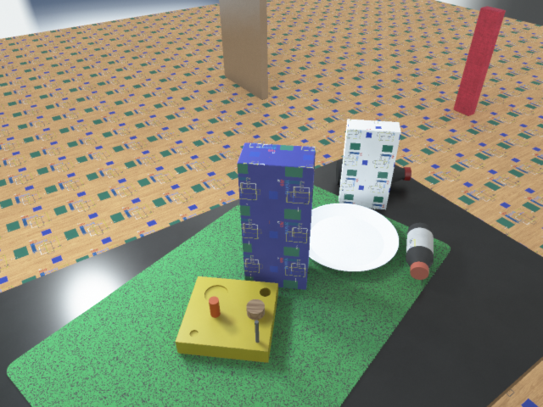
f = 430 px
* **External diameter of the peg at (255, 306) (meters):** 0.028 m
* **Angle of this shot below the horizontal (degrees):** 38 degrees
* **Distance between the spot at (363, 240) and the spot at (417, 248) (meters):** 0.112 m
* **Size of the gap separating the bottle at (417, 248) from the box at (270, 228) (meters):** 0.172 m
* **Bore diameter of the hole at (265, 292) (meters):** 0.018 m
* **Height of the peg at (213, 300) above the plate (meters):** 0.032 m
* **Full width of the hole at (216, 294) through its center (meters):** 0.038 m
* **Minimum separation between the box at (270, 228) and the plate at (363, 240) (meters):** 0.006 m
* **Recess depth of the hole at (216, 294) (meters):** 0.003 m
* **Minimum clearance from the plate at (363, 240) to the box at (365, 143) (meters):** 0.010 m
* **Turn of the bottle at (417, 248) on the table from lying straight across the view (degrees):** 74 degrees
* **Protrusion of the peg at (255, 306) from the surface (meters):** 0.015 m
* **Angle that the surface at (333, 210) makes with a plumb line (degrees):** 59 degrees
